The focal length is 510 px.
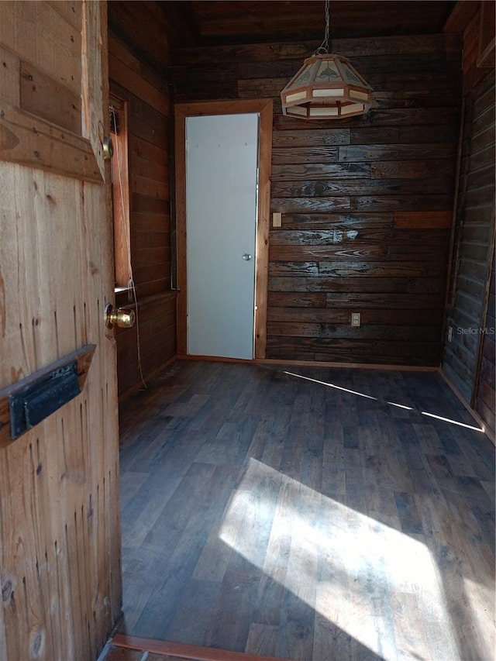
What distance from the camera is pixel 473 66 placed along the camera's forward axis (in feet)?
12.1

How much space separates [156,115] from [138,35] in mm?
586

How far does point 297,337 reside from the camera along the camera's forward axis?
4.52 m

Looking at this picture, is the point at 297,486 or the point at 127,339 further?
the point at 127,339

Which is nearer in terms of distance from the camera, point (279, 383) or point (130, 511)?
point (130, 511)

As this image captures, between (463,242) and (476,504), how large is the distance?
2.32m

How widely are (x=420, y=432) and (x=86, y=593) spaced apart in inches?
89.5

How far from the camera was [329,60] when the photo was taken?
2557 millimetres

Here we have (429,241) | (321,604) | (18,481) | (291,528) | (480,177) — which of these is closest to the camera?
(18,481)

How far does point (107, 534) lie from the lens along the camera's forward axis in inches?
55.6

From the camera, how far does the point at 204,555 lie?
1873 millimetres

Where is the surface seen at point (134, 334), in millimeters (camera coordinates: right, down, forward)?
(-826, 28, 3699)

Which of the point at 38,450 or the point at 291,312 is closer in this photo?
the point at 38,450

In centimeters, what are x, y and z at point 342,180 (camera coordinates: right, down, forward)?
(78, -125, 422)

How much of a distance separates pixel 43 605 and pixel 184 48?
14.4ft

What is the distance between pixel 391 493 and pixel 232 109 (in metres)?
3.32

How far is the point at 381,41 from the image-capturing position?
13.1 feet

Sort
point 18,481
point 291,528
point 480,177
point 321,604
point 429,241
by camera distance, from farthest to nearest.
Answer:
1. point 429,241
2. point 480,177
3. point 291,528
4. point 321,604
5. point 18,481

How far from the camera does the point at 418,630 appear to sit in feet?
4.99

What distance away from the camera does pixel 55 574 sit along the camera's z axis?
3.69 feet

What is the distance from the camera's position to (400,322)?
4383 millimetres

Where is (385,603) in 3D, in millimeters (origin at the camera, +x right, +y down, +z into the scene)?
(442, 877, 1635)

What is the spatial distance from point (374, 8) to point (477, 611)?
4.01 meters
